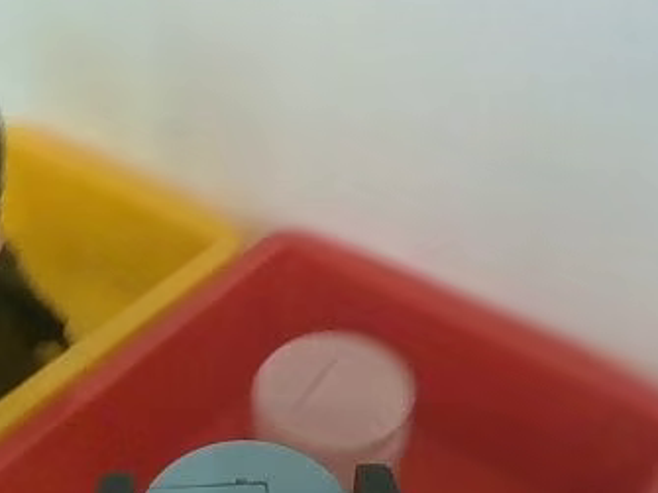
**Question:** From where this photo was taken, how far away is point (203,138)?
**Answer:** 14.0 in.

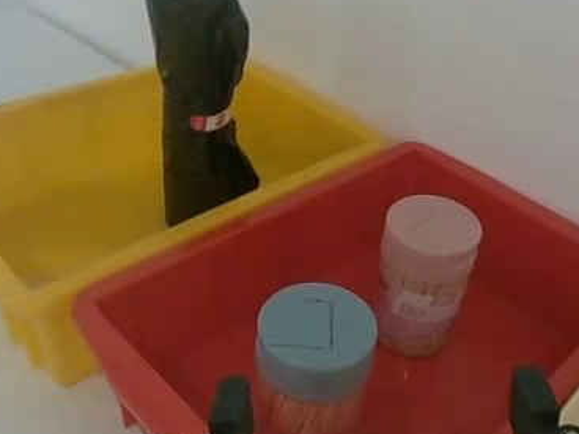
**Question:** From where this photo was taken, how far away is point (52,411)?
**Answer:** 12.4 in.

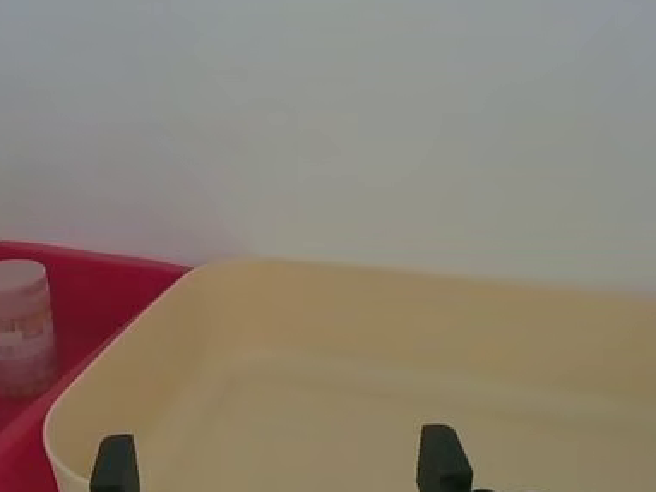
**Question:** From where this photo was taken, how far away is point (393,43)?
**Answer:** 15.9 in.

